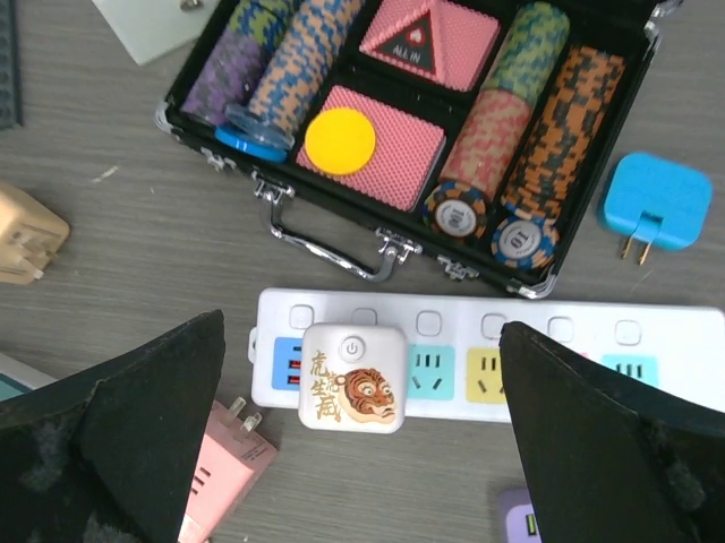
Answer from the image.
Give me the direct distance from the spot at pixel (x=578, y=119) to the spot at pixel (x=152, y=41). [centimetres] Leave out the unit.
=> 32
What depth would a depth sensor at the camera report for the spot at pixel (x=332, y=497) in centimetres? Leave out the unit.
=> 34
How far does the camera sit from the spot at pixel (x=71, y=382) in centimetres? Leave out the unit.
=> 9
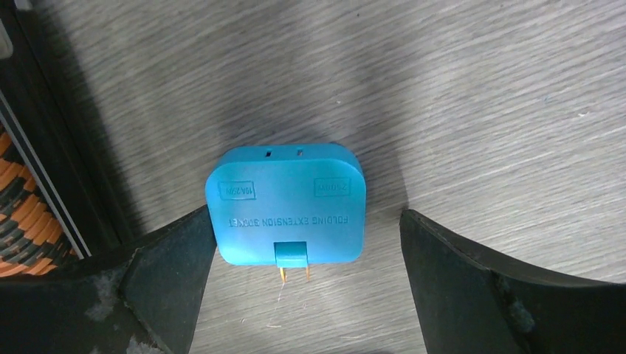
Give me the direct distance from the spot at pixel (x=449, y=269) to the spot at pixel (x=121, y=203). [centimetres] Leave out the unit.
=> 14
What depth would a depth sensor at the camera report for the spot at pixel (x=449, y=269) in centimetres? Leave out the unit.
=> 9
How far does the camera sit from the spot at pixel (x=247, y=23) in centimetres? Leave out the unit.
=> 11
